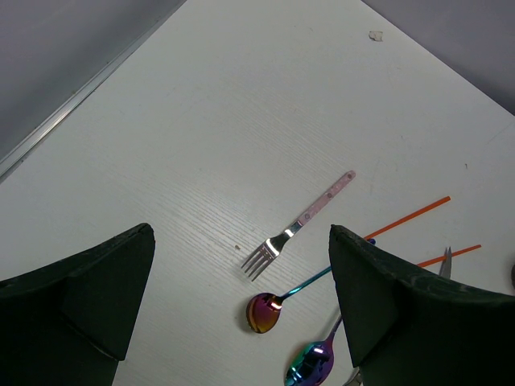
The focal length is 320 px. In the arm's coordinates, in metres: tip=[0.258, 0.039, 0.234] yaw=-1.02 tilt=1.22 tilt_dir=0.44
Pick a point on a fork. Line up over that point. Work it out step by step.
Fork: at (265, 253)
Where the gripper would land: (188, 270)
Gap right in the picture ≈ 0.093 m
Gap up in the picture ≈ 0.023 m
Picture right, in the arm's axes = (cos(yaw), sin(yaw)) = (cos(-1.02), sin(-1.02)) = (0.523, -0.852)
Picture up, in the arm's axes = (-sin(yaw), cos(yaw)) = (0.852, 0.523)
Move = gap right × picture right + gap up × picture up = 0.093 × (0.523, -0.852) + 0.023 × (0.852, 0.523) = (0.068, -0.067) m
Goal = tip + move = (0.258, 0.039) + (0.068, -0.067) = (0.326, -0.028) m
Distance to move = √(0.068² + (-0.067)²) = 0.095 m
Lined up already (within 0.02 m)? 0.095 ≥ 0.02, so no
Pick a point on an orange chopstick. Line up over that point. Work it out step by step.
Orange chopstick: at (444, 200)
Where the gripper would land: (188, 270)
Gap right in the picture ≈ 0.380 m
Gap up in the picture ≈ 0.114 m
Picture right, in the arm's axes = (cos(yaw), sin(yaw)) = (cos(-1.02), sin(-1.02)) = (0.523, -0.852)
Picture up, in the arm's axes = (-sin(yaw), cos(yaw)) = (0.852, 0.523)
Move = gap right × picture right + gap up × picture up = 0.380 × (0.523, -0.852) + 0.114 × (0.852, 0.523) = (0.296, -0.264) m
Goal = tip + move = (0.258, 0.039) + (0.296, -0.264) = (0.554, -0.225) m
Distance to move = √(0.296² + (-0.264)²) = 0.397 m
Lined up already (within 0.02 m)? 0.397 ≥ 0.02, so no
